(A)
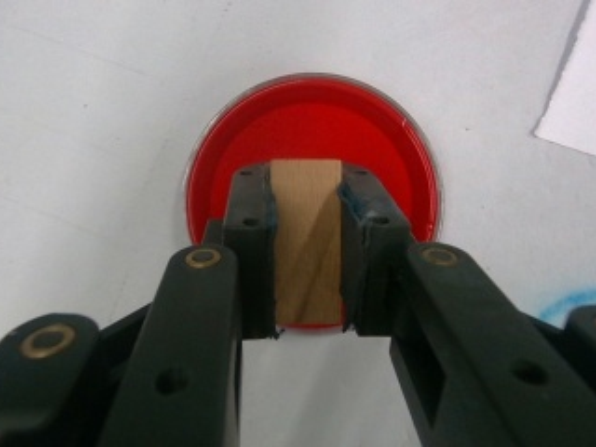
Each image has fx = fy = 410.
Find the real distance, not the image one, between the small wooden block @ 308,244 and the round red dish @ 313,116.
Estimated: 5.4 cm.
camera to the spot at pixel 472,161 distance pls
Roughly 13.4 cm.
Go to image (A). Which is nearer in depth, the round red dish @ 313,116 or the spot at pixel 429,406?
The spot at pixel 429,406, I think.
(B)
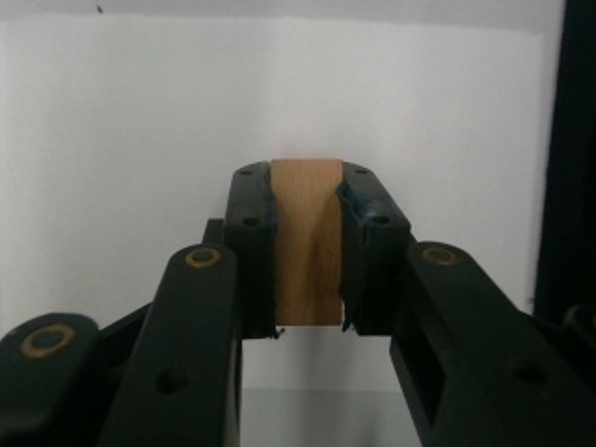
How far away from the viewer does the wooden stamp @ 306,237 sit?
9.2 cm.
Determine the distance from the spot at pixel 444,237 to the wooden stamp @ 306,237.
The distance is about 4.6 cm.
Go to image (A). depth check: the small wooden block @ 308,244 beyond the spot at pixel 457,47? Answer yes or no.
no
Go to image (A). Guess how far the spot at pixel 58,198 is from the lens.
Looks like 14.3 cm.
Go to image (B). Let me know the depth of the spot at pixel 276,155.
11.2 cm from the camera.
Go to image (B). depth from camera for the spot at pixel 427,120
Maybe 11.4 cm.
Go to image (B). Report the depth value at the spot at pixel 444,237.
Its depth is about 11.6 cm.
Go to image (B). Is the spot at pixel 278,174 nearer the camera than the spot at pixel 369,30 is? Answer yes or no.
yes
